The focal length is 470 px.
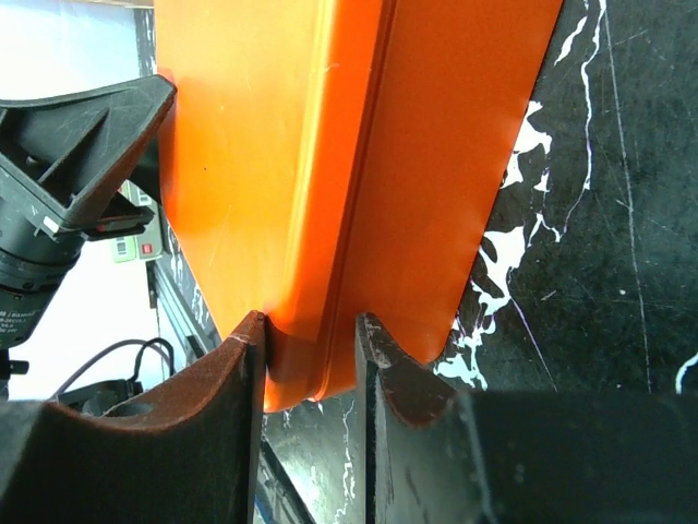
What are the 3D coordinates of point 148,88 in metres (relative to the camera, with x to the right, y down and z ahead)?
(-0.095, -0.082, 0.222)

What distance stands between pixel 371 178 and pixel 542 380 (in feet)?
0.269

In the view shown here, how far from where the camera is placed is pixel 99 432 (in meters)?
0.040

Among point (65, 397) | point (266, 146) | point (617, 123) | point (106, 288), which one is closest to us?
point (617, 123)

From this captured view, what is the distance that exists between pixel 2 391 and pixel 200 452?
1.072ft

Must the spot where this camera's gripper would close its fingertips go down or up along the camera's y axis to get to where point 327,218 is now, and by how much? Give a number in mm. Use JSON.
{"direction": "up", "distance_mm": 30}

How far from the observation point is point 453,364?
0.179 meters

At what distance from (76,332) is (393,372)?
0.767 meters

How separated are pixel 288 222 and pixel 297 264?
0.012 meters

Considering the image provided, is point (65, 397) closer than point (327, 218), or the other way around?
point (327, 218)

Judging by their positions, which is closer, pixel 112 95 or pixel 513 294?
pixel 513 294

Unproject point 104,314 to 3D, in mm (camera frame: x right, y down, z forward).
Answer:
(-387, 84, 733)

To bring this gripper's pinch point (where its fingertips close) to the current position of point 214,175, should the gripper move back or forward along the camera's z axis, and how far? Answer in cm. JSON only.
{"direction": "forward", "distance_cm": 3.6}

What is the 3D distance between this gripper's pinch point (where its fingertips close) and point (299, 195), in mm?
46

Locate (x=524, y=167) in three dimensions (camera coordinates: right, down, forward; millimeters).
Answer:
(51, -28, 140)

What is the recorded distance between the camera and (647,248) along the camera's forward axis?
114 millimetres

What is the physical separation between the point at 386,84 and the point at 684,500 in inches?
4.10

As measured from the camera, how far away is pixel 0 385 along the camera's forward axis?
295mm

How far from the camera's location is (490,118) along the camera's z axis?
13.4 cm

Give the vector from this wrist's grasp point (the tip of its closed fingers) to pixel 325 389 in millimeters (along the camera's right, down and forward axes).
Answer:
(3, 23, 6)

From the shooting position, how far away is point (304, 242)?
0.125 meters

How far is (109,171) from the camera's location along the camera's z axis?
0.221 meters

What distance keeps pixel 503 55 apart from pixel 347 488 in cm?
24.2

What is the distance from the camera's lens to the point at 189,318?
572 millimetres

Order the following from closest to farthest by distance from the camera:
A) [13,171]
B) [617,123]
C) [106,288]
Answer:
[617,123] < [13,171] < [106,288]

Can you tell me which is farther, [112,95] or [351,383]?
[112,95]

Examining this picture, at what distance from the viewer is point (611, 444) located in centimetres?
3.2
